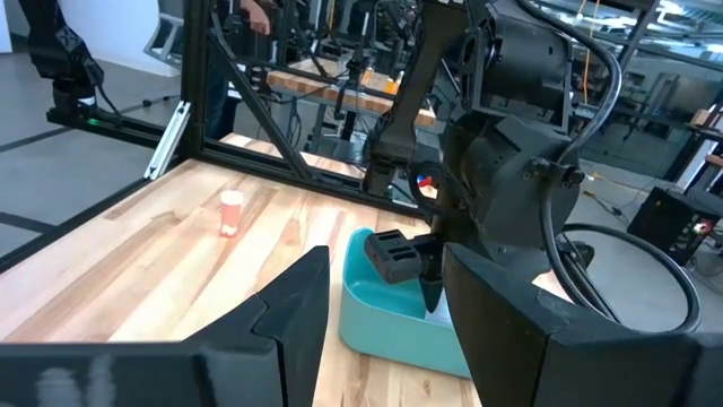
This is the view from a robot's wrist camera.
What's the camera's distance to the spot at (681,218)? I need it in inches.
=> Approx. 103.8 inches
How far does the spot at (663,310) sit from the spot at (240,198)? I need it in inches.
=> Approx. 102.3 inches
What's the distance to the spot at (240,198) from the camera position? I need it in inches.
=> Approx. 19.6 inches
The spot at (659,280) vs the spot at (371,329): how much deeper into the scene is the first? I need it in inches.
=> Approx. 81.4 inches
Using depth, how far is the spot at (371,329) from the spot at (681,218)? I need it in inches.
=> Approx. 128.5 inches
How far into the scene is the spot at (663,310), counting from the camera? I need it in inches.
=> Approx. 83.1 inches
What's the 3D distance the spot at (459,20) to the spot at (659,280)? I need it in inches.
=> Approx. 110.2 inches
In terms of distance to the camera, which is greater: the spot at (144,280) or the spot at (459,20)?
=> The spot at (459,20)
